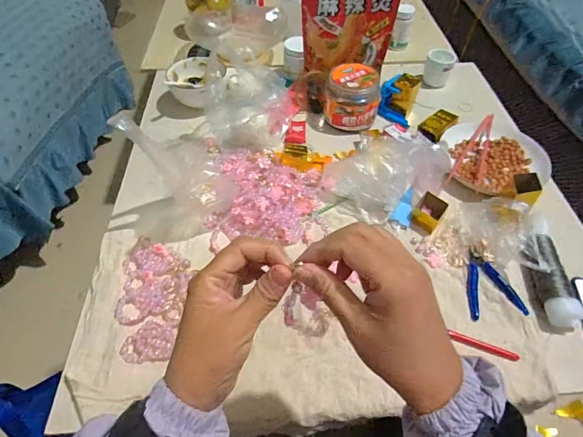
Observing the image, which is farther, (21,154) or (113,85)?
(113,85)

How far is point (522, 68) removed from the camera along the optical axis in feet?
4.299

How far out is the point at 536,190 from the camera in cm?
59.8

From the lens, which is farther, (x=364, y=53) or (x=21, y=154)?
(x=21, y=154)

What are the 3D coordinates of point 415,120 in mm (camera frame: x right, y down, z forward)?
(264, -209, 820)

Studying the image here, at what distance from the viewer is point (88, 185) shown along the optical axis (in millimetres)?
1387

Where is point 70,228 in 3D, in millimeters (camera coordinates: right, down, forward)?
(-732, 32, 1322)

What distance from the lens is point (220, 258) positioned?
0.992 feet

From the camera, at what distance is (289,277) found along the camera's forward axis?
0.949 feet

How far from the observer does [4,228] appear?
1020mm

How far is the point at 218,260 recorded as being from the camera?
302mm

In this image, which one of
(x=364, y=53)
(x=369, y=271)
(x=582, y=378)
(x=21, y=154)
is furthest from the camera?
(x=21, y=154)

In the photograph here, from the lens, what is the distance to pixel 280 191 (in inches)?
25.49

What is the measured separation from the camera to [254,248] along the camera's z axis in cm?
30.3

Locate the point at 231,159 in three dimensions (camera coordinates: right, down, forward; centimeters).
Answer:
(-11.2, -11.0, 73.2)

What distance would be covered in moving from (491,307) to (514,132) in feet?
1.303

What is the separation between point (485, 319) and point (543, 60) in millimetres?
1079

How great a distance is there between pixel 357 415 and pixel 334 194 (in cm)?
35.5

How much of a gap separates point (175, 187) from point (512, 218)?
51.7 centimetres

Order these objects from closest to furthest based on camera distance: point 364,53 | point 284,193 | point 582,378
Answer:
point 582,378 → point 284,193 → point 364,53

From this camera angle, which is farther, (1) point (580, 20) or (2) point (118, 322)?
(1) point (580, 20)

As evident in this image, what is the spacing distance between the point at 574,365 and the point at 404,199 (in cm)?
33.5

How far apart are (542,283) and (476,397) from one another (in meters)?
0.384
